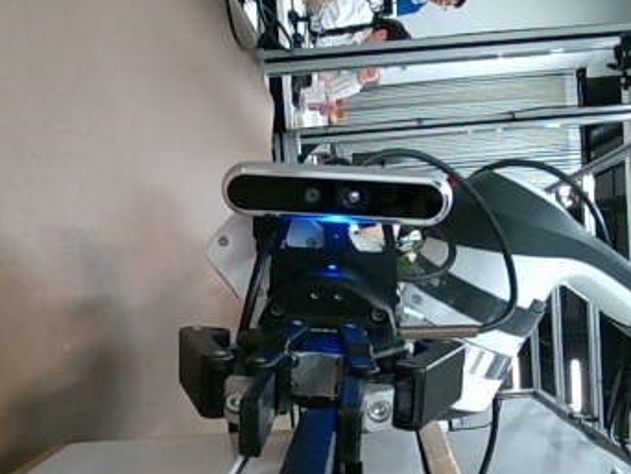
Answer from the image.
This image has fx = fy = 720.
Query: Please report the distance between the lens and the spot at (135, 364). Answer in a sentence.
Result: Looking through the camera, the spot at (135, 364) is about 52.0 cm away.
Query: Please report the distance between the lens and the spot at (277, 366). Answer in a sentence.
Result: Looking through the camera, the spot at (277, 366) is about 29.1 cm away.
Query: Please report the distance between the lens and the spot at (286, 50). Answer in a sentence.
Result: Looking through the camera, the spot at (286, 50) is about 138.1 cm away.
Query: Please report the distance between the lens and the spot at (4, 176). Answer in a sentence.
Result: Looking through the camera, the spot at (4, 176) is about 36.1 cm away.
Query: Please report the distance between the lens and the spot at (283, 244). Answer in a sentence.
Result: Looking through the camera, the spot at (283, 244) is about 35.8 cm away.
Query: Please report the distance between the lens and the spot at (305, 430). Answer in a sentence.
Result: Looking through the camera, the spot at (305, 430) is about 21.0 cm away.
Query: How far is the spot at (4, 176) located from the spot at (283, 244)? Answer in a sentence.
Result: The Euclidean distance from the spot at (4, 176) to the spot at (283, 244) measures 14.2 cm.
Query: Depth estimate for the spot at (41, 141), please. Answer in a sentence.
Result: The distance between the lens and the spot at (41, 141) is 40.7 cm.
